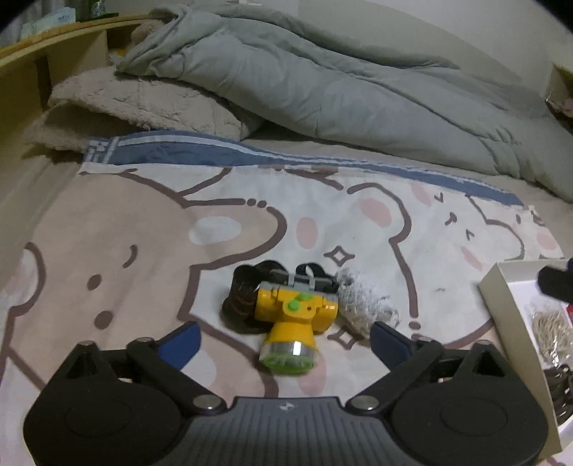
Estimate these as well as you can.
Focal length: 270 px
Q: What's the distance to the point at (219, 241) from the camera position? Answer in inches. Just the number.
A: 12.2
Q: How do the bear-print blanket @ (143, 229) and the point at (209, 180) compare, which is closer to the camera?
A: bear-print blanket @ (143, 229)
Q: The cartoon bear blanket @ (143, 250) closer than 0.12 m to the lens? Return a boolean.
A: False
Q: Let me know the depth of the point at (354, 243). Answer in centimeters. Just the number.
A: 32.6
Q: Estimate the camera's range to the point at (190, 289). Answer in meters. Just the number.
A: 0.264
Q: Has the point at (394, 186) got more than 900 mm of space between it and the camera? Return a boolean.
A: False
